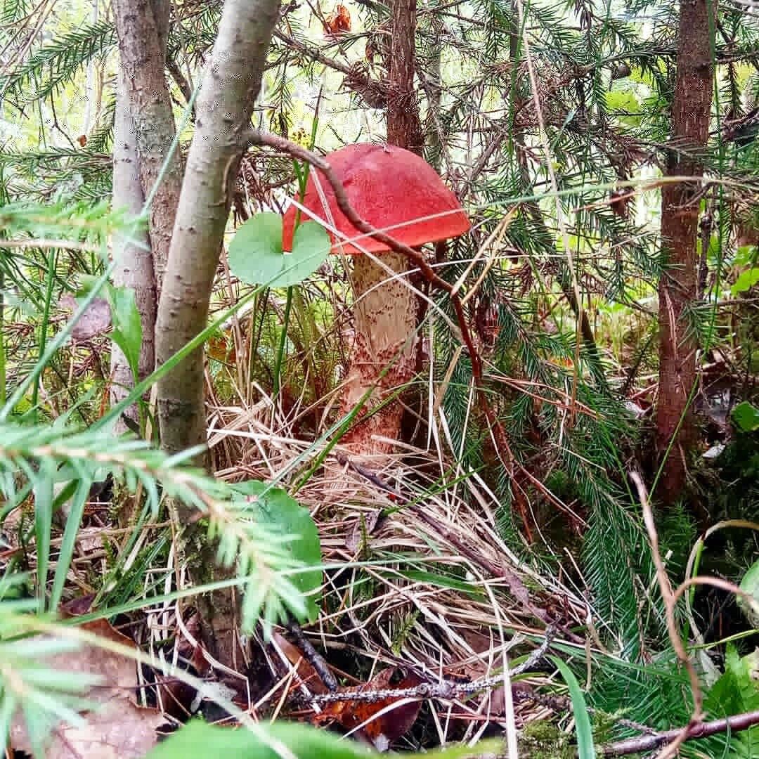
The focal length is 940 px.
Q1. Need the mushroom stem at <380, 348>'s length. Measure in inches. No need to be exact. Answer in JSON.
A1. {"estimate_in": 5}

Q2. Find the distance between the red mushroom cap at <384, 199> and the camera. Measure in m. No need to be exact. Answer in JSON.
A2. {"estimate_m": 0.52}

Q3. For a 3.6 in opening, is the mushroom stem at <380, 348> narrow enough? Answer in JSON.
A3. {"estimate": true}

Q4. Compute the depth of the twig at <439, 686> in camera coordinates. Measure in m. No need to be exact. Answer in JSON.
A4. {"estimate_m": 0.37}

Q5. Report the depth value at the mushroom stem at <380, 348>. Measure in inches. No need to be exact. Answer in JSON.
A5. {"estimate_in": 23}

